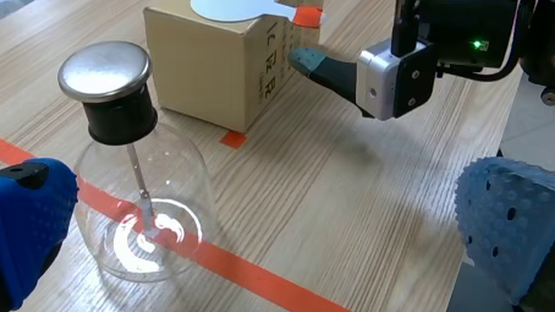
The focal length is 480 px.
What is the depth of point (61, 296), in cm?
32.4
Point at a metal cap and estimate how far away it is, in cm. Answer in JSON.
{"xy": [100, 74], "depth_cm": 24.5}
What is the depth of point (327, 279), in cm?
32.4
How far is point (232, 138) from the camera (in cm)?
42.7
